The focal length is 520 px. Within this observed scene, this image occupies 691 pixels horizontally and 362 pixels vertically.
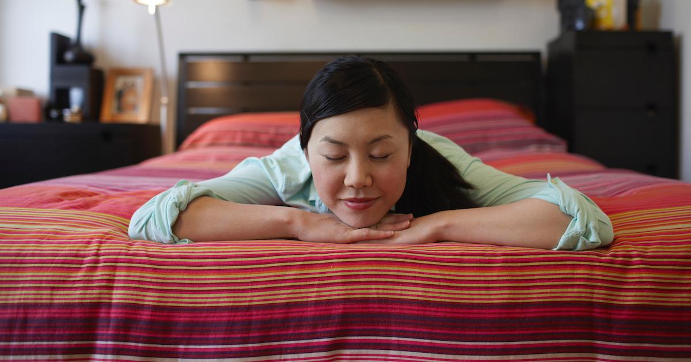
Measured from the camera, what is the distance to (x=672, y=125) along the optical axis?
2.67 meters

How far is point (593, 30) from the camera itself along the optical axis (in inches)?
105

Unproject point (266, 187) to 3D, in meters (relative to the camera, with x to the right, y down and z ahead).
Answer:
(-0.18, 0.01, 1.21)

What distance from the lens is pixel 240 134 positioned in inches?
100

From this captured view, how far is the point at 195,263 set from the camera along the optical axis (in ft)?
2.86

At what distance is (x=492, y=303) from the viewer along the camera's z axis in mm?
833

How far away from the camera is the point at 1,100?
2.98 metres

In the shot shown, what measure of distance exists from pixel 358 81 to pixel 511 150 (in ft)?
5.21

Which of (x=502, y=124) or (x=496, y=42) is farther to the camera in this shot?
(x=496, y=42)

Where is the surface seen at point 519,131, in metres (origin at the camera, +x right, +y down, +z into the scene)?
(0.80, -0.23, 2.39)

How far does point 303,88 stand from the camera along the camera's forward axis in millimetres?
3027

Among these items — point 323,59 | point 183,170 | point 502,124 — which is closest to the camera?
point 183,170

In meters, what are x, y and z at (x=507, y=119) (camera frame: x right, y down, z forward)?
(0.77, -0.29, 2.47)

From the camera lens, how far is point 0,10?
3191 mm

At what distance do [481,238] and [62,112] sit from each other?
2888mm

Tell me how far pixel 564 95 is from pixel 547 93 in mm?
275

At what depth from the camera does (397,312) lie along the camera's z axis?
83 cm

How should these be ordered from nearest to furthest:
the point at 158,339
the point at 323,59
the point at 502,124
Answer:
the point at 158,339
the point at 502,124
the point at 323,59

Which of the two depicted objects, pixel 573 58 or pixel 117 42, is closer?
pixel 573 58

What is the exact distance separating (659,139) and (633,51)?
18.6 inches

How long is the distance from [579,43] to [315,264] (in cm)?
233

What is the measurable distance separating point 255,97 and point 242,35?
412 millimetres

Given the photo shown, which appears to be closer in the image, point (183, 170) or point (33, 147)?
point (183, 170)
